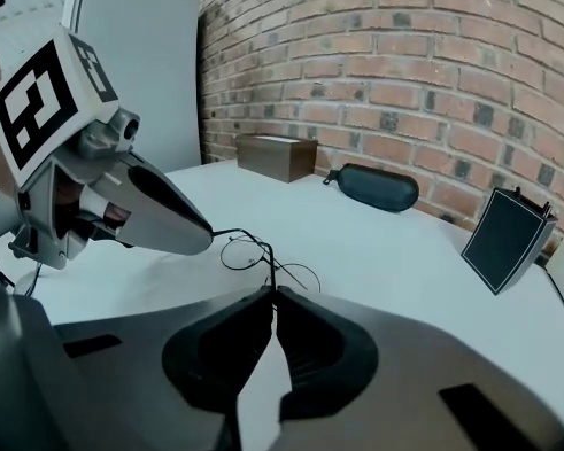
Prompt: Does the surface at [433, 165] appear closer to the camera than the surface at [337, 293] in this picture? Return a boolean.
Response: false

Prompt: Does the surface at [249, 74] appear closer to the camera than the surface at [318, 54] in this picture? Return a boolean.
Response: false

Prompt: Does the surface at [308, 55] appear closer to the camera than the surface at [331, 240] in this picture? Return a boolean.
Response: false

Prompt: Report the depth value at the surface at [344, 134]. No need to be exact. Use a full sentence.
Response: Relative to the camera, the surface at [344, 134] sits at a depth of 38 cm.

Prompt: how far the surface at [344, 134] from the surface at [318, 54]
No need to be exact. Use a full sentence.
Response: The distance of the surface at [344, 134] from the surface at [318, 54] is about 22 cm.

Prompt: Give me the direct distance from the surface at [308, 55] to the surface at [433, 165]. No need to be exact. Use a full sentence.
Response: The actual distance between the surface at [308, 55] and the surface at [433, 165] is close to 41 cm.

